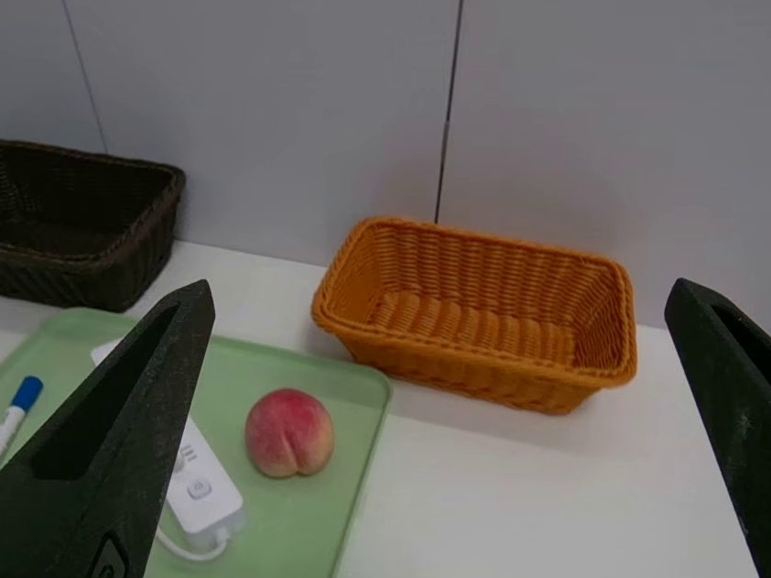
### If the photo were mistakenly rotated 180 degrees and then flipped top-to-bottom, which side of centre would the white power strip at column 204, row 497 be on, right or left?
Right.

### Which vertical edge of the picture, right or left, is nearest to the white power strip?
Left.

